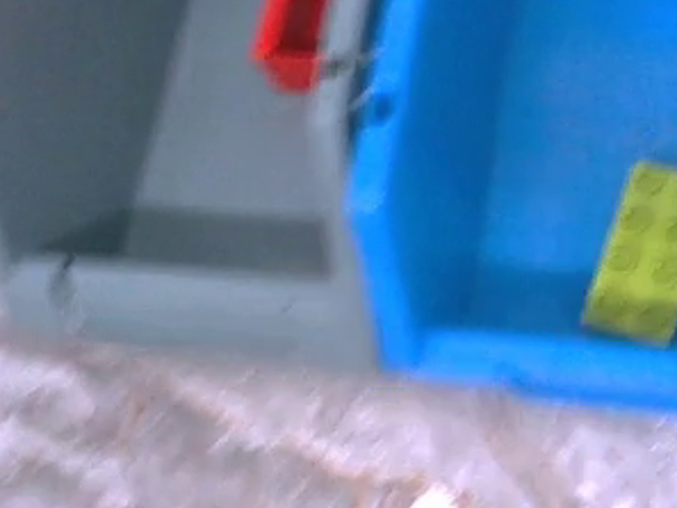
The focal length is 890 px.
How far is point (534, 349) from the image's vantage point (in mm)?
276

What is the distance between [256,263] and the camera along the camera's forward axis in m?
0.38

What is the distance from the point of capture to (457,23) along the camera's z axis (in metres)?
0.30

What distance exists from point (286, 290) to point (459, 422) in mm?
86

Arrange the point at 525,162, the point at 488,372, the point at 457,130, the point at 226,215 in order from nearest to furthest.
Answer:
the point at 488,372 < the point at 457,130 < the point at 525,162 < the point at 226,215

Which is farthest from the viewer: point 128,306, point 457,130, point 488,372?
point 128,306

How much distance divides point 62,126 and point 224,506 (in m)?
0.16

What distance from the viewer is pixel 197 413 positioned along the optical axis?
37.1 cm

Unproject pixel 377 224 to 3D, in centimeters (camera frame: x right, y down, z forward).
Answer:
(1.1, -0.8, 25.2)

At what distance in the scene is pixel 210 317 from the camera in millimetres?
318

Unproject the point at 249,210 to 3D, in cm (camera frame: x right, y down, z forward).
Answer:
(-3.7, -1.9, 39.1)

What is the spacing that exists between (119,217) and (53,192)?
0.04 m

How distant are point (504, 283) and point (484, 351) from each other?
66 mm

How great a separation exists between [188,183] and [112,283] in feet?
0.28

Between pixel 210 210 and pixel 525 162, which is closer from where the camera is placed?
pixel 525 162

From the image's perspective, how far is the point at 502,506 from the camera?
31.8 cm

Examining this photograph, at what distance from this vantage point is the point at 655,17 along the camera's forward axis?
35.6cm

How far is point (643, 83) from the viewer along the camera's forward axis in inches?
13.72

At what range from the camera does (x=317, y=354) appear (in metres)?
0.31

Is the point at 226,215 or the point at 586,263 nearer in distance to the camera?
the point at 586,263

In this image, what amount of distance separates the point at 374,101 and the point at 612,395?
0.386 ft

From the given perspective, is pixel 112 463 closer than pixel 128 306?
No

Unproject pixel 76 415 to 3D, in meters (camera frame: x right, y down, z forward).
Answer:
(-0.109, 0.068, 0.390)
